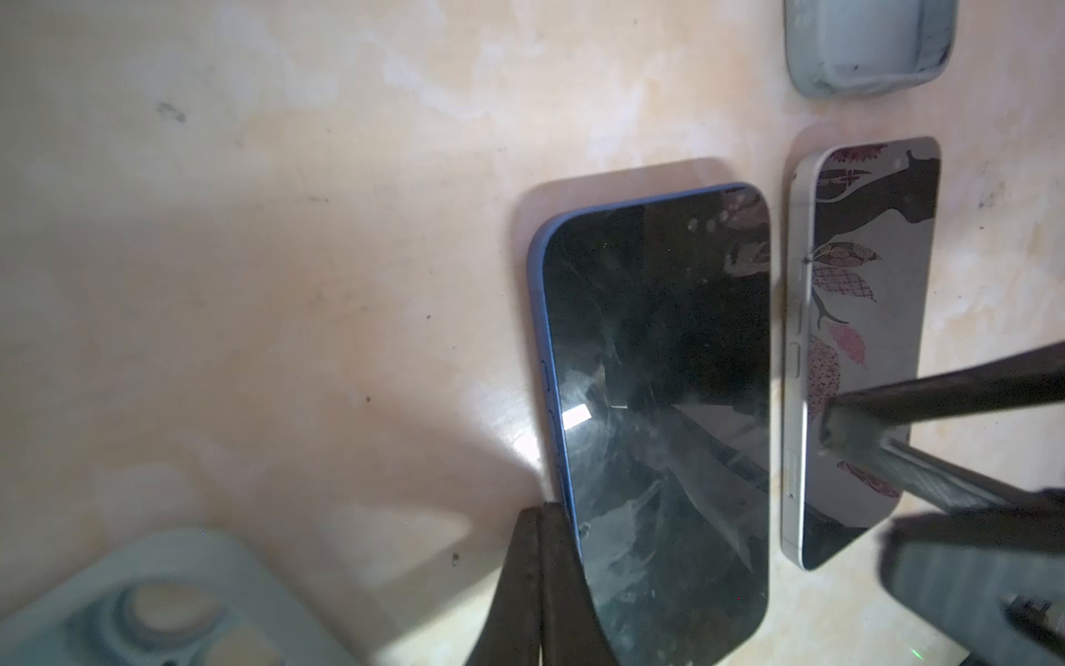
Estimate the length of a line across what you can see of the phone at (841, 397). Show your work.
True size ≈ 14.9 cm
Edges: (824, 562), (869, 144)
Size in the image = sqrt((869 - 824)^2 + (562 - 144)^2) = 420 px
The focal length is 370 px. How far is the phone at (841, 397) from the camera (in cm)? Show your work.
Depth = focal length * true size / size in the image = 370 * 14.9 / 420 = 13.1 cm
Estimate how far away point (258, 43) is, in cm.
6.3
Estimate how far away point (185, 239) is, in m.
0.06
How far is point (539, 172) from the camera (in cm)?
8.6
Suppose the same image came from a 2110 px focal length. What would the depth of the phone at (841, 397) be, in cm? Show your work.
Depth = focal length * true size / size in the image = 2110 * 14.9 / 420 = 74.9 cm
